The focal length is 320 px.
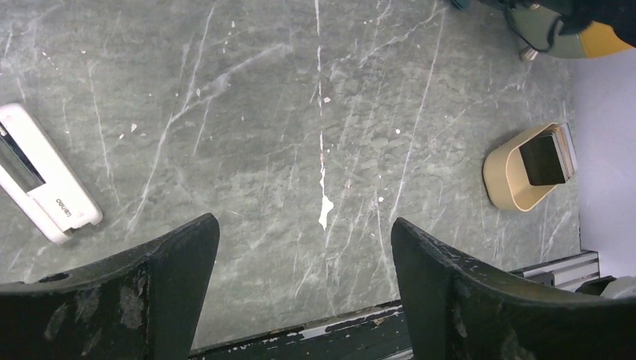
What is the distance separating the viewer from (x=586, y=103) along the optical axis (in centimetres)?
68.7

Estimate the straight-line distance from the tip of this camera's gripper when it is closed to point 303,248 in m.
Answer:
0.223

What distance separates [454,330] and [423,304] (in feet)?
0.073

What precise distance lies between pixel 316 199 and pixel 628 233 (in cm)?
68.1

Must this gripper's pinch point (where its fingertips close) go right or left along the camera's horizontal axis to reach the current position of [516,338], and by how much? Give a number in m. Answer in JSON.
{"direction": "right", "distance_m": 0.041}

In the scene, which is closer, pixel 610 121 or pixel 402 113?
pixel 402 113

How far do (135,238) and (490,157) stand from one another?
0.496 metres

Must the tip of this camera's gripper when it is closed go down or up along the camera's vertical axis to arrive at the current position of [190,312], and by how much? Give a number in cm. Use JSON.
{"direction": "down", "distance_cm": 2.8}

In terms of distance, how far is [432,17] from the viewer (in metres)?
0.472

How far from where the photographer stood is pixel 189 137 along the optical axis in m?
0.310

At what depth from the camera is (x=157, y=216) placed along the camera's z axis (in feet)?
0.970

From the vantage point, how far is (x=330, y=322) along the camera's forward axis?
0.378 metres

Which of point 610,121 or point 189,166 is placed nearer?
point 189,166

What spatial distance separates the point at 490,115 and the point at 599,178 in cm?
35.7

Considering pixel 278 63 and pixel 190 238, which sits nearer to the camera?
pixel 190 238

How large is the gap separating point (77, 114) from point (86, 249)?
0.114 m

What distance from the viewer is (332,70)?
38.8 cm

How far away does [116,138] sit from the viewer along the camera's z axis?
0.926 ft

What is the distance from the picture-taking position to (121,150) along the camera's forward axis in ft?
0.931

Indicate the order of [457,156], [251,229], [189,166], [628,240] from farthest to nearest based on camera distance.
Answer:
1. [628,240]
2. [457,156]
3. [251,229]
4. [189,166]

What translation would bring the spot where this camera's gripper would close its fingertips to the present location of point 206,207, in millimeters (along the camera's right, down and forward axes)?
(-102, 7, 167)

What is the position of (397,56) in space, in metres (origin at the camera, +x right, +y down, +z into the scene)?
(0.108, -0.170, 0.436)

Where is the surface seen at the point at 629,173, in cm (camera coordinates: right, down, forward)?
(61.8, -1.7, 63.3)

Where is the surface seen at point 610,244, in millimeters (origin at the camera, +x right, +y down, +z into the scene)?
(610, 131, 666)

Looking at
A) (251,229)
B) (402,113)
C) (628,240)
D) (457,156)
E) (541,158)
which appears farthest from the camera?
(628,240)

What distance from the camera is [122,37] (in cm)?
28.6

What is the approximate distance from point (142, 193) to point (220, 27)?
0.181 m
